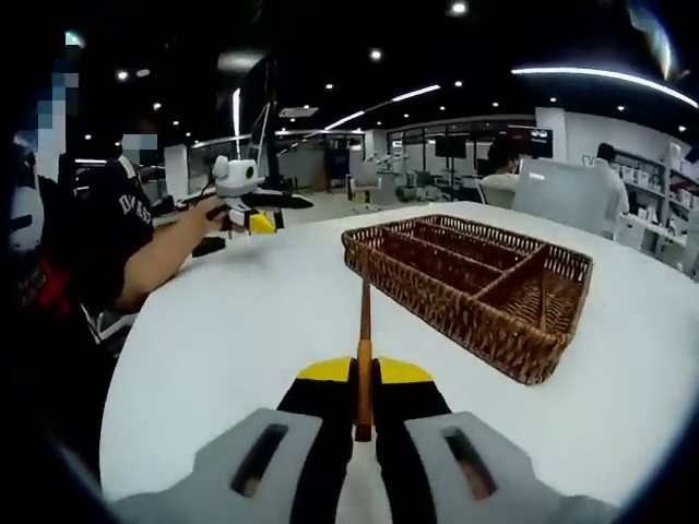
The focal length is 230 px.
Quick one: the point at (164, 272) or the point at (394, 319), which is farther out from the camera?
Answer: The more distant is the point at (164, 272).
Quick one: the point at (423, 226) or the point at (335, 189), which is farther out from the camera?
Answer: The more distant is the point at (335, 189).
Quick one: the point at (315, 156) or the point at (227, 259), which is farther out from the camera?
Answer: The more distant is the point at (315, 156).
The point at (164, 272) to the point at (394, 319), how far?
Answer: My estimate is 425 millimeters.
